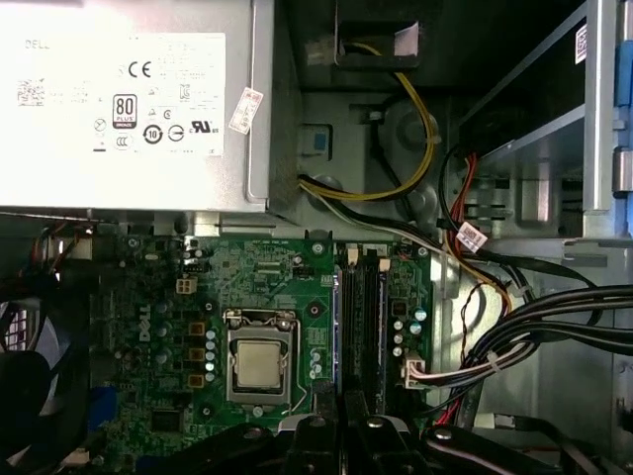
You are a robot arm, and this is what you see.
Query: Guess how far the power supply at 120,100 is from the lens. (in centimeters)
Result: 13.6 centimeters
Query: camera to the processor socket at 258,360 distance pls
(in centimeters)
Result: 27.1 centimeters
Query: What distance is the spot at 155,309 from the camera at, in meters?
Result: 0.278 meters
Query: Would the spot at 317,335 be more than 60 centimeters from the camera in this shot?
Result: no
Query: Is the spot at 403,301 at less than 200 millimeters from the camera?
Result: no
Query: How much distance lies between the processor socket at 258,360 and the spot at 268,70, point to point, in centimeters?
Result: 19.7 centimeters
